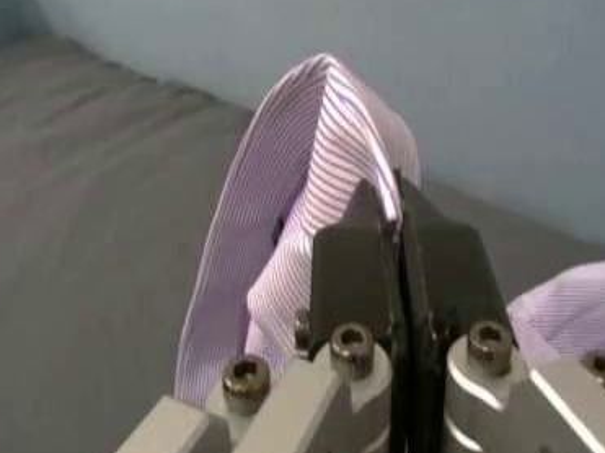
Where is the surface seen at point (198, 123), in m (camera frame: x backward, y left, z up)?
(-0.867, 0.167, 0.126)

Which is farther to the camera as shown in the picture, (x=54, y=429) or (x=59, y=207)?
(x=59, y=207)

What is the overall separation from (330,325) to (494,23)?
21.36 inches

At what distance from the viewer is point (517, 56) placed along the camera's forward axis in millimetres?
565

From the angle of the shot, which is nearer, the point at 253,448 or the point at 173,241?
the point at 253,448

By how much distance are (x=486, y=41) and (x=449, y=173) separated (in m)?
0.152

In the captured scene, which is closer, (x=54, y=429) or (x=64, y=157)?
(x=54, y=429)

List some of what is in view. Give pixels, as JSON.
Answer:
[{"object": "shirt", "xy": [307, 136]}]

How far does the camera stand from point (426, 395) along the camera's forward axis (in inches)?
3.77

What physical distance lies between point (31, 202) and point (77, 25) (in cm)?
53.3

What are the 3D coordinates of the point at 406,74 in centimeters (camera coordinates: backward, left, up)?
(-67.3, -13.5, 14.7)

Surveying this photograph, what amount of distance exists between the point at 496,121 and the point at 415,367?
57.0 centimetres

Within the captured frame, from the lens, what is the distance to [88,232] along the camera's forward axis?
0.705 m

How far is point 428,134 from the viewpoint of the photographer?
0.687 metres

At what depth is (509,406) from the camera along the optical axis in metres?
0.082

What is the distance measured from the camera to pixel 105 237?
692mm

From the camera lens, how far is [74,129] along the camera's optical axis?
35.44 inches

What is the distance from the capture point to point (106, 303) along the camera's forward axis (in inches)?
24.27
